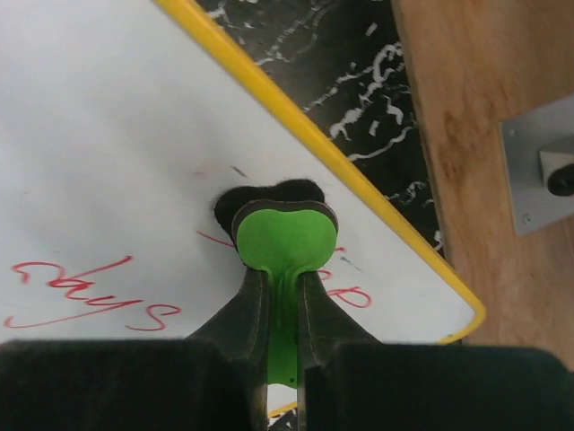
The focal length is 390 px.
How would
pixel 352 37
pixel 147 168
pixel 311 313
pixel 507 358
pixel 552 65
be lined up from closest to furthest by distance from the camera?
pixel 507 358 < pixel 311 313 < pixel 147 168 < pixel 352 37 < pixel 552 65

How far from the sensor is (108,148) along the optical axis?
119mm

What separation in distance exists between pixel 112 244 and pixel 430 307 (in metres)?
0.148

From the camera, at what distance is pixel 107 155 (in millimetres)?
121

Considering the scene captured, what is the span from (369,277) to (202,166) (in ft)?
0.292

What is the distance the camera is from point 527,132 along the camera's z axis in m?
0.306

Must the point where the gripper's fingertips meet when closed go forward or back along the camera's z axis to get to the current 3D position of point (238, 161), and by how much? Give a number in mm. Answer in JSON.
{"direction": "back", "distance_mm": 24}

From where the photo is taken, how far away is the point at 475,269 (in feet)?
1.083

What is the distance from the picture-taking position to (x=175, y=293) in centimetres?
16.9

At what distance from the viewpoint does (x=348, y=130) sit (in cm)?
29.1

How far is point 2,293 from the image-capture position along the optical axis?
15.8 centimetres

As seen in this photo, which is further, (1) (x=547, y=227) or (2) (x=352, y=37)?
(1) (x=547, y=227)

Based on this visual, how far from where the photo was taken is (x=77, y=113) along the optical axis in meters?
0.111

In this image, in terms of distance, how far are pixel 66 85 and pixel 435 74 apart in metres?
0.254

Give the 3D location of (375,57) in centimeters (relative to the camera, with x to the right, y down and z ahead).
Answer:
(6.4, -11.5, 28.3)

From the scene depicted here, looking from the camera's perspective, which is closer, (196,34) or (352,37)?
(196,34)

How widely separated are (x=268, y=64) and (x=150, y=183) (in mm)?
172

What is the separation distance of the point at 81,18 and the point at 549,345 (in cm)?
44.3

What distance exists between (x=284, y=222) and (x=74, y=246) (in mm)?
82

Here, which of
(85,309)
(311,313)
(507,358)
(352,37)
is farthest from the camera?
(352,37)

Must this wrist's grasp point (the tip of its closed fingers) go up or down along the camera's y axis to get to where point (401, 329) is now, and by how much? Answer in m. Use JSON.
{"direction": "down", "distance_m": 0.041}

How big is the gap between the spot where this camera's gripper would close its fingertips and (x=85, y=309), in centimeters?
8.8

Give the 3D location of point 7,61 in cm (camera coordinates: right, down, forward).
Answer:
(-7.1, -3.9, 9.9)

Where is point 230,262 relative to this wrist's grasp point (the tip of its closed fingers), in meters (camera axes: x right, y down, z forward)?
(-0.016, 0.000, 0.010)

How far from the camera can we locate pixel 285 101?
0.113 metres

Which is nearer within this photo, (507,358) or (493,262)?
(507,358)

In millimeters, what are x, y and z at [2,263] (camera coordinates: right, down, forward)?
(-108, 18, 147)
